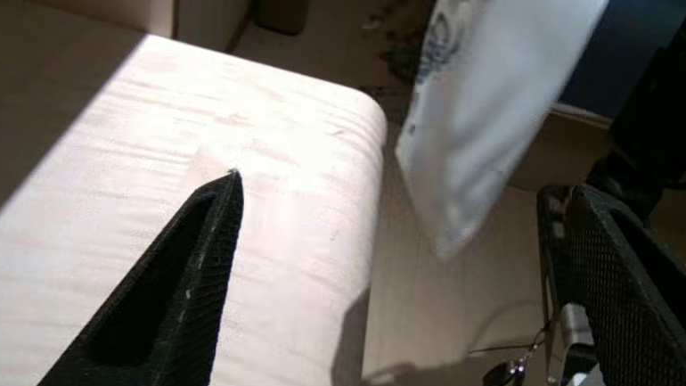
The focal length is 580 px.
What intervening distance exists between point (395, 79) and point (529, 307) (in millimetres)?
1004

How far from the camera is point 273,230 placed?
35.0cm

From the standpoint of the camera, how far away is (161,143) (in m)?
0.385

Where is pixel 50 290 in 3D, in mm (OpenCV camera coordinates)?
(-144, 48, 285)

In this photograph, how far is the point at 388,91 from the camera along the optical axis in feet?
6.676

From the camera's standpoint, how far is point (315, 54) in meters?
2.096

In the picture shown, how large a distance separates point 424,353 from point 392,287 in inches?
7.10

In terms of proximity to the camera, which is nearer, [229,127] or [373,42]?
[229,127]

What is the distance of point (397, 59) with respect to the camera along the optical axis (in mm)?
2215

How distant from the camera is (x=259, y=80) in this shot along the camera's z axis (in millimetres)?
468

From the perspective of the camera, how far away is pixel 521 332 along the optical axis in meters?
1.358

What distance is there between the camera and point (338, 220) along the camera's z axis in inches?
14.71

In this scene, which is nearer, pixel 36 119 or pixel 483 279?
pixel 36 119

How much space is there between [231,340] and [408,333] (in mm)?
1034

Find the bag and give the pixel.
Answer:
(501, 64)

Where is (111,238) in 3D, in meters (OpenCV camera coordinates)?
(-0.126, 0.025, 0.317)

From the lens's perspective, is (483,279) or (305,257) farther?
(483,279)

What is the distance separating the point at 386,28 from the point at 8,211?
87.31 inches
